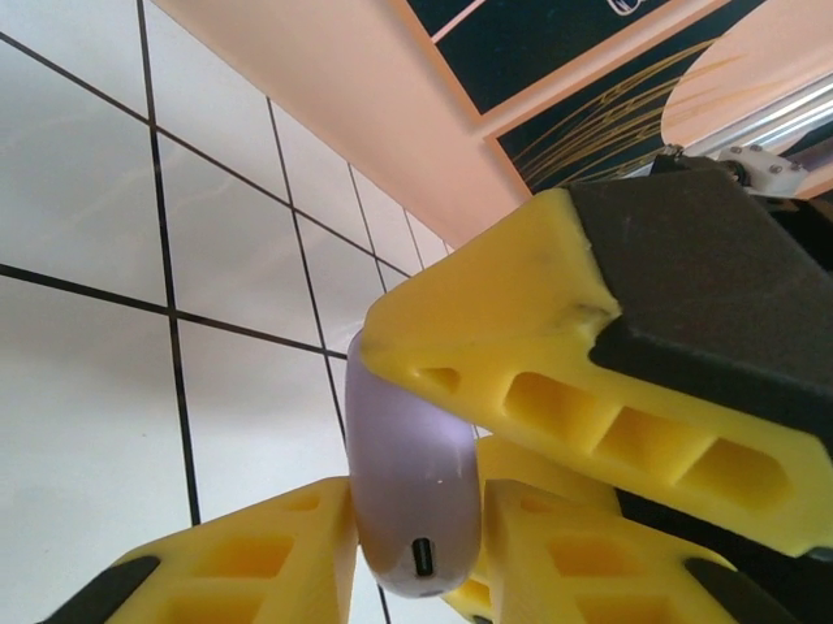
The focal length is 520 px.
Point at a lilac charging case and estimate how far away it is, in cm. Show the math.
Pixel: (414, 488)
Edge pixels: (349, 469), (476, 457)
Size in pixels = √((476 - 349)² + (469 - 457)²) = 128 px
Actual size ≈ 1.9 cm
Distance = focal length · actual size / size in pixels = 520 · 1.9 / 128 = 7.7 cm
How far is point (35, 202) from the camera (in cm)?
17.3
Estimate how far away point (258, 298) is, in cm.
25.7
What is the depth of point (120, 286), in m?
0.19
